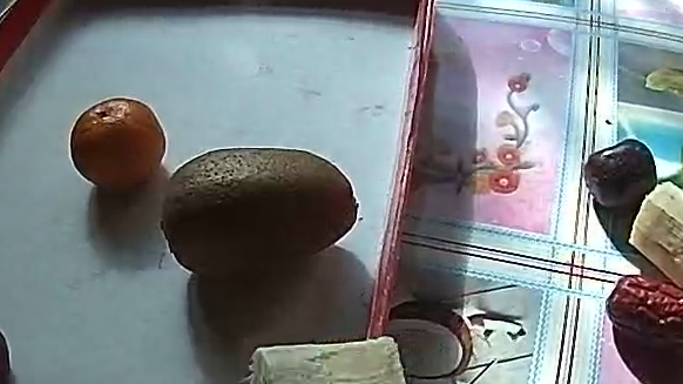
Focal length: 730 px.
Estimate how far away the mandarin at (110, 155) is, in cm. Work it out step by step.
Real size ≈ 3.6 cm
Opposite edges: (86, 180), (154, 112)
Size in the image = √((154 - 86)² + (180 - 112)²) = 96 px
Depth = focal length · real size / size in the image = 730 · 3.6 / 96 = 27.4 cm
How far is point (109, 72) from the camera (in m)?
0.324
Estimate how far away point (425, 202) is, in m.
0.264
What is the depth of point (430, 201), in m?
0.264
